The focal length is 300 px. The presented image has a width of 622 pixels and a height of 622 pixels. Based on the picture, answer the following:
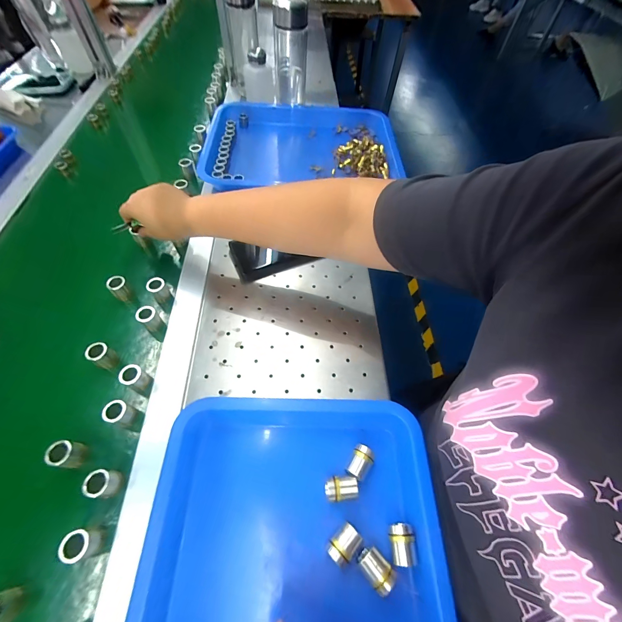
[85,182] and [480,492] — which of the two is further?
[85,182]

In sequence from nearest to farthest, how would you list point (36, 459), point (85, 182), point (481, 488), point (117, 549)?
1. point (481, 488)
2. point (117, 549)
3. point (36, 459)
4. point (85, 182)

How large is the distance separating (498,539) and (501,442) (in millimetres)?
66

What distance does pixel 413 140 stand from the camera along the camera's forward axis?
6.640ft

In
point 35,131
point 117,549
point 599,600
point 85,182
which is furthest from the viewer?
point 35,131

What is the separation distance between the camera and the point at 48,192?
1.758 feet

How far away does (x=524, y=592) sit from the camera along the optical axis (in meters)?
0.19

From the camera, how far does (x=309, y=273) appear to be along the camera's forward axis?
456 mm

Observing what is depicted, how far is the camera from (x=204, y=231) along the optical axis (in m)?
0.38

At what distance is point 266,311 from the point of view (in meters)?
0.42

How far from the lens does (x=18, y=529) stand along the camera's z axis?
312 mm

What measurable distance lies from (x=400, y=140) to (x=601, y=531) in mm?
2287

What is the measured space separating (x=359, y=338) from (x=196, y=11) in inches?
60.70

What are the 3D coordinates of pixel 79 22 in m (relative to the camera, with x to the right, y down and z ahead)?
(-0.542, -0.675, 0.698)

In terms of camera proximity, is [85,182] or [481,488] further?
[85,182]

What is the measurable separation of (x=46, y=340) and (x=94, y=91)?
69.6 cm

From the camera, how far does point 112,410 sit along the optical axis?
317 mm

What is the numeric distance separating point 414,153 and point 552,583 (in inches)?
90.89

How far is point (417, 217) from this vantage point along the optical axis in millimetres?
254

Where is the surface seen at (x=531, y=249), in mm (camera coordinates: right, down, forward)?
(136, -38, 184)

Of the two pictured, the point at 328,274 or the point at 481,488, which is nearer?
the point at 481,488

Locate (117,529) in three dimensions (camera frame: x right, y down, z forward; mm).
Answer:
(-195, 220, 299)

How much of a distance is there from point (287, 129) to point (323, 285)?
448mm
